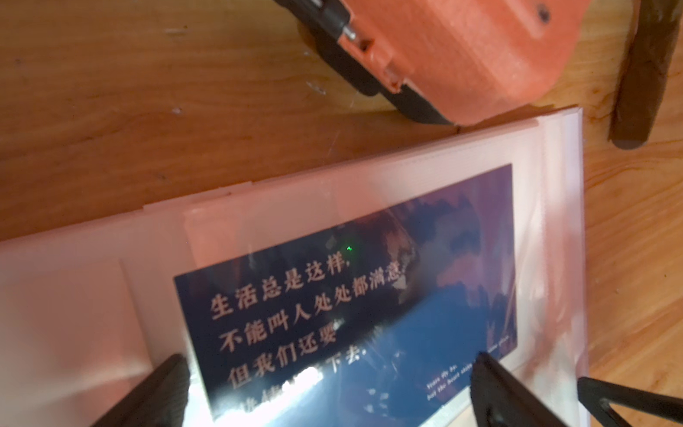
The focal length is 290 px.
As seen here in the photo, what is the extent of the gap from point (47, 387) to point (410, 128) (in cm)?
15.0

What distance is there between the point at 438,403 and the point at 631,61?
0.221m

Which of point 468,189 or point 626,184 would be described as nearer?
point 468,189

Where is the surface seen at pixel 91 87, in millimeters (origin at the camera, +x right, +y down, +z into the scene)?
(-77, -36, 85)

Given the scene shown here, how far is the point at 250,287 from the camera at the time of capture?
10.1 centimetres

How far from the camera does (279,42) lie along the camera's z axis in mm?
105

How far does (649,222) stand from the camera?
22.1cm

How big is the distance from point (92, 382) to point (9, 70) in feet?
0.290

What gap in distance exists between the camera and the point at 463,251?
144 millimetres

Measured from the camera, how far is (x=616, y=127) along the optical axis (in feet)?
0.611

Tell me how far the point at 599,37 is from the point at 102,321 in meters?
0.272

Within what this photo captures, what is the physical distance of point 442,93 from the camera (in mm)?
93

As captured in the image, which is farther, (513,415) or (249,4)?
(249,4)

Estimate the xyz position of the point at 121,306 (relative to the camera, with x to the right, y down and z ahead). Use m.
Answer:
(-0.067, 0.027, 0.087)

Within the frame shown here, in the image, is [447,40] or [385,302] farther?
[385,302]

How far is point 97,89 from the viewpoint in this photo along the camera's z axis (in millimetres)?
85

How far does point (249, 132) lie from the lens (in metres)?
0.105

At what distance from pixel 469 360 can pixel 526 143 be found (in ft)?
0.355

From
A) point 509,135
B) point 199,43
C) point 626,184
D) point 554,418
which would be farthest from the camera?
point 626,184

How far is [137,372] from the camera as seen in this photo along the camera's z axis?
0.091 meters

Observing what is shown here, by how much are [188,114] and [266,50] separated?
0.035 metres

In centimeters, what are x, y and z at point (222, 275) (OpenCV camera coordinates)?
(-4.0, 2.0, 9.7)

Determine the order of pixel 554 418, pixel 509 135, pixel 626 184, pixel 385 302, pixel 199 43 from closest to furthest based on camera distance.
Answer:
pixel 554 418 < pixel 199 43 < pixel 385 302 < pixel 509 135 < pixel 626 184
